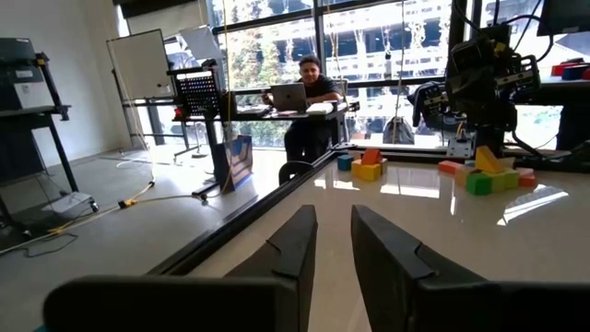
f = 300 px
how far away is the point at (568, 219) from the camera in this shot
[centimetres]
The camera is 43.2 cm from the point at (568, 219).
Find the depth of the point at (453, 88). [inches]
20.0 in, roughly.
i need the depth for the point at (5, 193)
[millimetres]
That's 3307 mm.
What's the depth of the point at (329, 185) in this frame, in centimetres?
Its depth is about 64.0 cm.
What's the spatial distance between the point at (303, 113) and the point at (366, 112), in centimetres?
Close to 156.3 cm.
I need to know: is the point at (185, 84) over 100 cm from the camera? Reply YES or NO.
YES.
